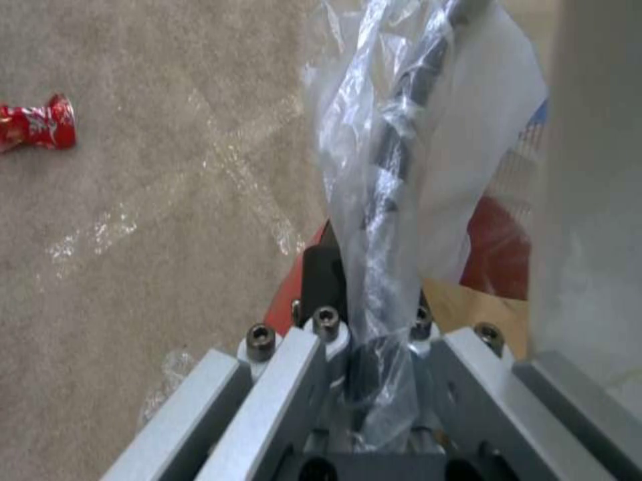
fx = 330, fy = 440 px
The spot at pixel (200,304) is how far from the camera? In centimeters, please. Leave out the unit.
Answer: 45.3
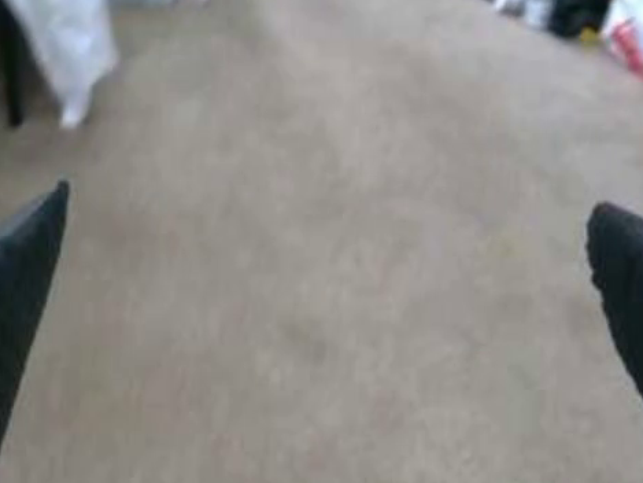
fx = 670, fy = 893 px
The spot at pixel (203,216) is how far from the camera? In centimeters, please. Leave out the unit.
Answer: 112.4
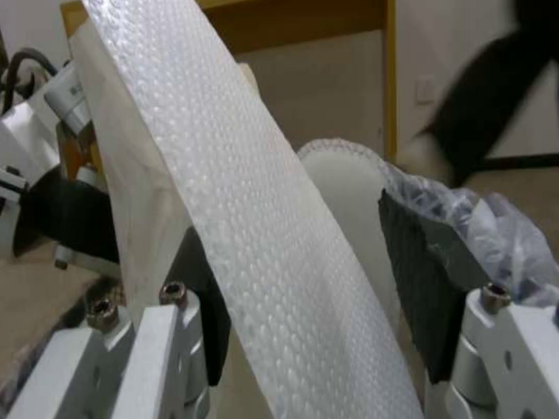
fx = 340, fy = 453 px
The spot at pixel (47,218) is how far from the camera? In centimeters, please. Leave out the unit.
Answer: 19.2
